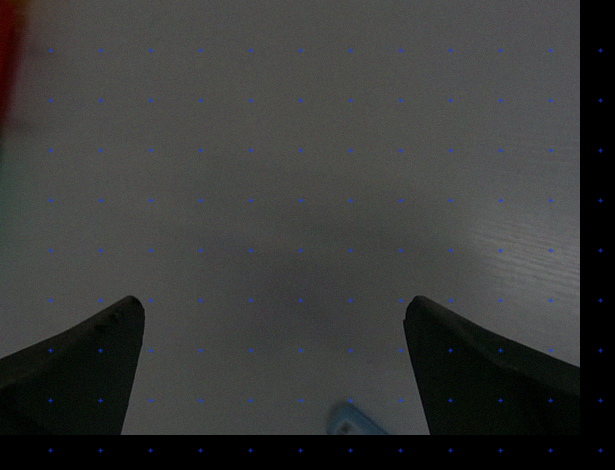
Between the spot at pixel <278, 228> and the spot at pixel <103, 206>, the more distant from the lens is the spot at pixel <103, 206>.
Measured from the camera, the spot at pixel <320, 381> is 31 centimeters away.
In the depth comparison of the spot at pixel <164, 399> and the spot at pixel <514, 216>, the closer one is the spot at pixel <514, 216>.
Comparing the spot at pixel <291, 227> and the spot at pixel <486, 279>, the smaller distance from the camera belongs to the spot at pixel <486, 279>.
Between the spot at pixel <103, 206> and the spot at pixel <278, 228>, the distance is 16 centimeters.
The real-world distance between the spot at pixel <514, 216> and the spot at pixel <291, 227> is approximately 14 centimeters.
